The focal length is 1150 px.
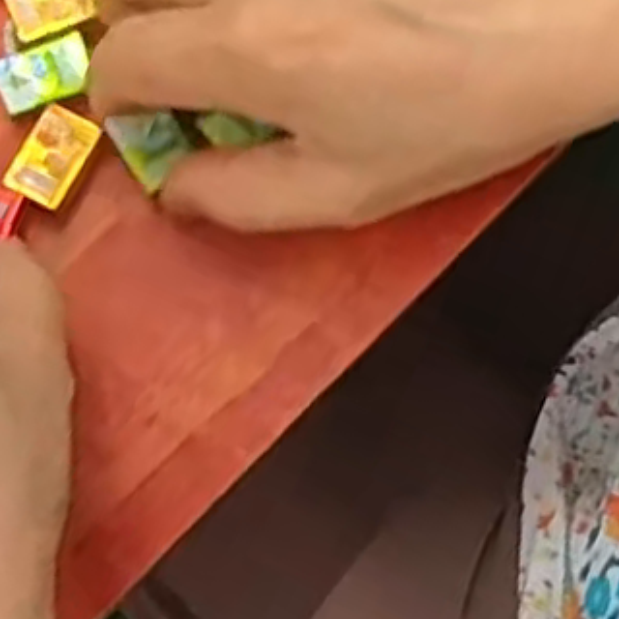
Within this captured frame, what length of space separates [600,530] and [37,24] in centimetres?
21.7

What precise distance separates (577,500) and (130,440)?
0.157 meters

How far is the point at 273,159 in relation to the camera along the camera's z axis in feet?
0.893

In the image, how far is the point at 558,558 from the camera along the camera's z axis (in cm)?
35.0

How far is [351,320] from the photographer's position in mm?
300

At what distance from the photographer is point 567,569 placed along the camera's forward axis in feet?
1.143

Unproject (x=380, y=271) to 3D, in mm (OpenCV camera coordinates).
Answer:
(19, -10, 301)

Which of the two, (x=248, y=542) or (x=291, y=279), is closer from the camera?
(x=291, y=279)

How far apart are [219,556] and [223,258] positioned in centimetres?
11.9

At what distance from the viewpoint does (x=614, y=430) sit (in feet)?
1.252

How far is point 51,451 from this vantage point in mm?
231

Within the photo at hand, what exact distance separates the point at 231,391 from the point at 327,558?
96 mm

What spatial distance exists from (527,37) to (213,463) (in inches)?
5.19

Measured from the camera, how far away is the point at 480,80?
242 mm

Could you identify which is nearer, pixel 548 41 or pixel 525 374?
pixel 548 41

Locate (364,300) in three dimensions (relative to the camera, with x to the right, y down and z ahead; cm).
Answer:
(1.4, -0.2, 30.0)

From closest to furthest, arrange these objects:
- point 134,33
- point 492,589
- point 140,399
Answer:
1. point 134,33
2. point 140,399
3. point 492,589

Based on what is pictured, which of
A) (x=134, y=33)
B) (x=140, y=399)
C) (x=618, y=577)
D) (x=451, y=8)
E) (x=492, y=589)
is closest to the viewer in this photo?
(x=451, y=8)

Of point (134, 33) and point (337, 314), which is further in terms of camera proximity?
point (337, 314)

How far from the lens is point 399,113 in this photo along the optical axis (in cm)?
24.4

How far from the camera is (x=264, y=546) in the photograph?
14.56 inches

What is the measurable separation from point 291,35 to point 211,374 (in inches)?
3.86

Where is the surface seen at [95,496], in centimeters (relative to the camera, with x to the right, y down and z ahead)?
(-5.3, 4.6, 29.2)
